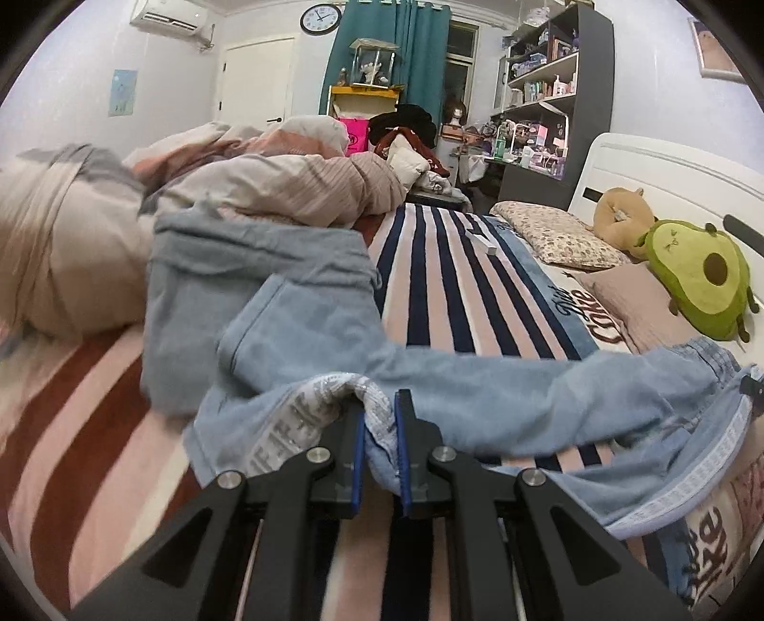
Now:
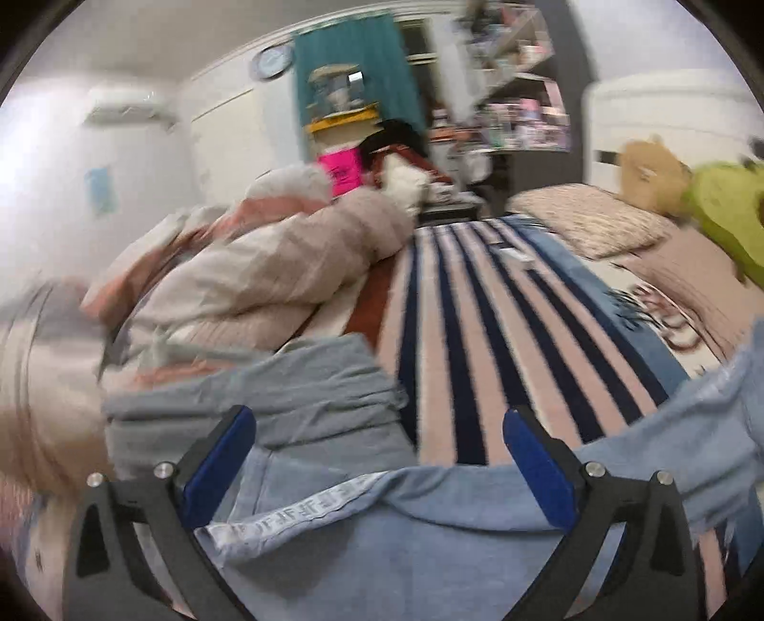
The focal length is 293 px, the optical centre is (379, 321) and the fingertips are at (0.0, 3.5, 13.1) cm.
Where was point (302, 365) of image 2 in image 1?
[320, 238]
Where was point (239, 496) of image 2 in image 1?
[252, 301]
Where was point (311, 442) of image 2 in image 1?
[314, 285]
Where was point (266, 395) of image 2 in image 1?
[291, 246]
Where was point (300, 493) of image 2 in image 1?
[298, 308]
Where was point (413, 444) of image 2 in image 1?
[380, 314]
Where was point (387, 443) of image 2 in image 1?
[364, 302]
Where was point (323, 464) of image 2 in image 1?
[320, 296]
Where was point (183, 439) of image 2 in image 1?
[223, 255]
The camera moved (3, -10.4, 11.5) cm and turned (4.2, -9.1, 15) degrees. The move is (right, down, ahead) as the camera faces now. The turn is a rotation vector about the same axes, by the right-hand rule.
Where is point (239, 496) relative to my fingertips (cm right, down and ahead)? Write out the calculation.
In image 1: (252, 301)
Lens distortion: too large to triangulate
Depth ≈ 18.6 cm
Right of the camera ≈ -11.3 cm
Down from the camera ≈ 14.1 cm
From the fingertips = (right, down, depth) - fingertips = (-11.3, 14.1, 18.6) - (0.0, 3.5, 13.1) = (-11.3, 10.6, 5.5) cm
Would closing now pinch that exact spot? no
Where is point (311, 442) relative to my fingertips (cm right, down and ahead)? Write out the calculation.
In image 1: (314, 285)
Lens distortion: too large to triangulate
Depth ≈ 22.4 cm
Right of the camera ≈ -5.7 cm
Down from the camera ≈ 10.0 cm
From the fingertips = (right, down, depth) - fingertips = (-5.7, 10.0, 22.4) - (0.0, 3.5, 13.1) = (-5.7, 6.5, 9.3) cm
Would closing now pinch that exact spot? no
